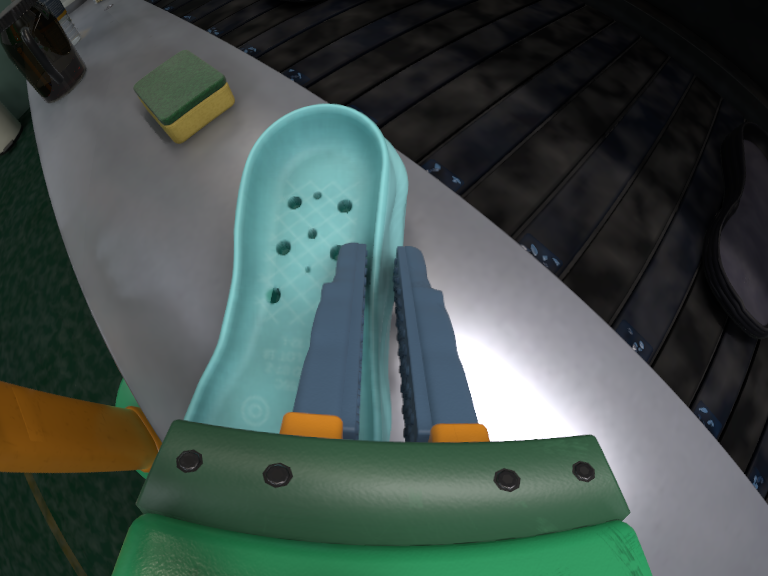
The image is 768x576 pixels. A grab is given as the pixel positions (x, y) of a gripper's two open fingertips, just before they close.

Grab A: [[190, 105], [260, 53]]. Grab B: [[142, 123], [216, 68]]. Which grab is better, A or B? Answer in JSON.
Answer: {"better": "B", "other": "finger_hits_object"}

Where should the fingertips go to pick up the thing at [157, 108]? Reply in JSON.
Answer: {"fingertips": [[147, 130], [227, 76]]}

